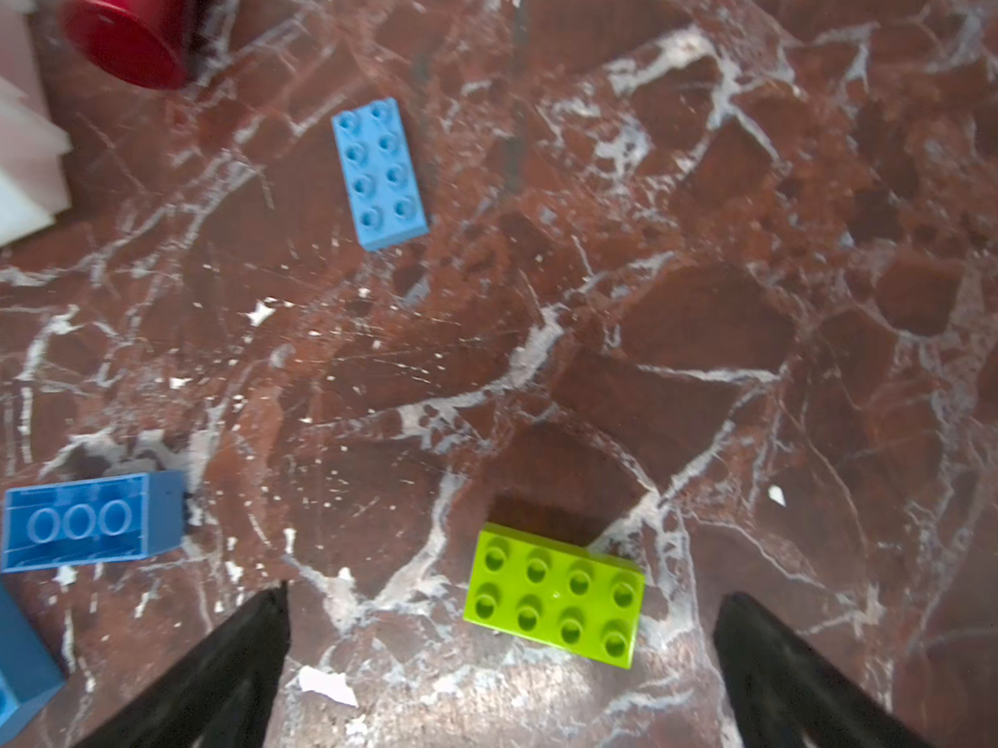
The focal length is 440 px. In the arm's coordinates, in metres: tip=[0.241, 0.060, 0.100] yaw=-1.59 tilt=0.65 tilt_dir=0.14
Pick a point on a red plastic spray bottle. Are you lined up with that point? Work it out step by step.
Red plastic spray bottle: at (125, 31)
Spot straight below the gripper: (514, 537)
Gap right in the image ≈ -0.171 m
Gap up in the image ≈ 0.207 m
Image right, in the arm's axes = (cos(yaw), sin(yaw)) = (cos(-1.59), sin(-1.59)) = (-0.019, -1.000)
Image up, in the arm's axes = (-sin(yaw), cos(yaw)) = (1.000, -0.019)
Move = gap right × image right + gap up × image up = -0.171 × (-0.019, -1.000) + 0.207 × (1.000, -0.019) = (0.210, 0.167) m
Target = tip + move = (0.241, 0.060) + (0.210, 0.167) = (0.451, 0.227) m
Length of the move = √(0.210² + 0.167²) = 0.268 m
Lined up (within 0.02 m)? 0.268 ≥ 0.02, so no
